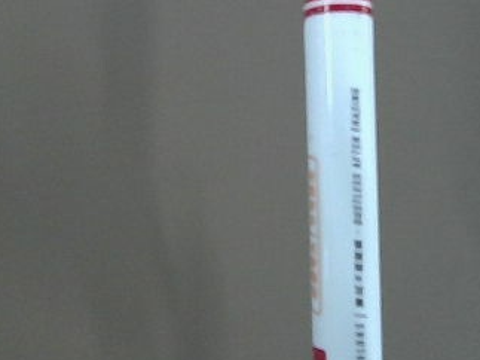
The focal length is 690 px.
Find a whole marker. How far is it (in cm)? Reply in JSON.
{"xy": [338, 11], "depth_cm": 13.5}
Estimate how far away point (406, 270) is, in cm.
24.0
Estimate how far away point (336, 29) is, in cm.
13.5
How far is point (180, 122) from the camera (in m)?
0.23
